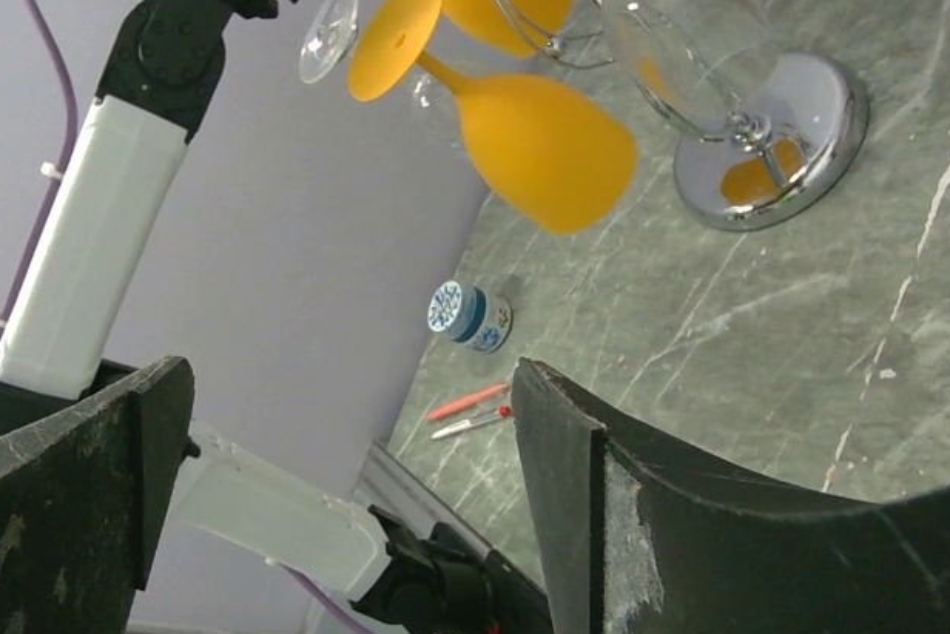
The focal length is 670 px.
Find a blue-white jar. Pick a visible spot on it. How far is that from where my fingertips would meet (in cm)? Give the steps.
Where the fingertips would meet: pixel (351, 375), depth ≈ 14.9 cm
Blue-white jar: pixel (468, 310), depth ≈ 70.6 cm
Forward = object depth − fingertip depth = 70.6 − 14.9 = 55.7 cm
Right of the fingertips ≈ 10.1 cm
Down from the fingertips ≈ 0.2 cm
Total distance = √(forward² + right² + down²) = √(55.7² + 10.1² + 0.2²) = 56.6 cm
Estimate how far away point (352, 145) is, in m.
0.81
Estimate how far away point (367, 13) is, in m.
0.45
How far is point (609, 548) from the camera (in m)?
0.09
